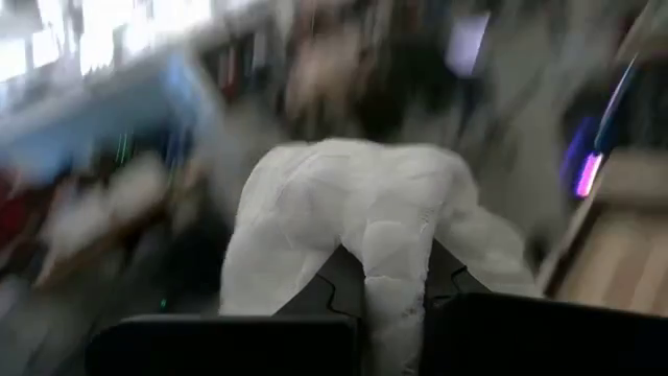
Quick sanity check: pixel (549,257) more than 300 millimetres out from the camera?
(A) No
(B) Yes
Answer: (B) Yes
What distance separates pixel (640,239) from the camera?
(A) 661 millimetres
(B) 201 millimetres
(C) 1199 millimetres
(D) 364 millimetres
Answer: (A) 661 millimetres
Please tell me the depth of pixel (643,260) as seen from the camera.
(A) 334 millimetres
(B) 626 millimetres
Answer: (B) 626 millimetres
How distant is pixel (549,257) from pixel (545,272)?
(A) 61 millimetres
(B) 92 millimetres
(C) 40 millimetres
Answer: (C) 40 millimetres
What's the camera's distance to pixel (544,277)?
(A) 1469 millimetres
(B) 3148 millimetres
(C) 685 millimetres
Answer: (C) 685 millimetres
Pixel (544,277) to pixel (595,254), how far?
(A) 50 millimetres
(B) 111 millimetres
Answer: (B) 111 millimetres
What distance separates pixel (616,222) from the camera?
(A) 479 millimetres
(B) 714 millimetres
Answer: (B) 714 millimetres
